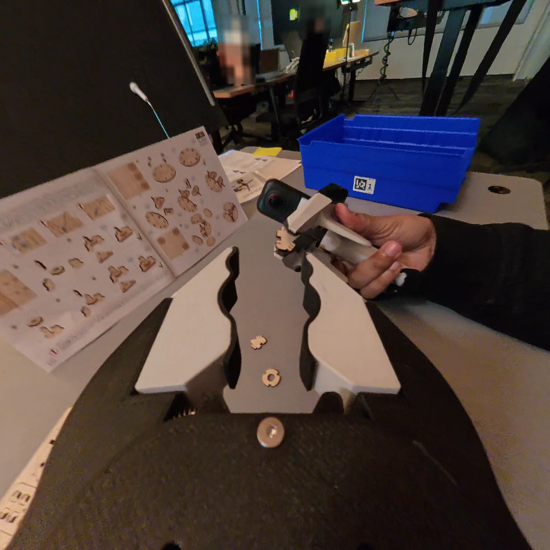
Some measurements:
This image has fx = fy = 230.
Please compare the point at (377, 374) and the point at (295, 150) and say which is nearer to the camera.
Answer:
the point at (377, 374)
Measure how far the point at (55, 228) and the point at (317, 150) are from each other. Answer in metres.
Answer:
0.426 m
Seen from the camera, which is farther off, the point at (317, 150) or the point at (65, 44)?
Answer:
the point at (317, 150)
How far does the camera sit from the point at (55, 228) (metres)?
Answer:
0.258 m
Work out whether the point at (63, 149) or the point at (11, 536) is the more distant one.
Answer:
the point at (63, 149)
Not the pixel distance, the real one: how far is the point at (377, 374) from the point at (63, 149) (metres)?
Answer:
0.385 m
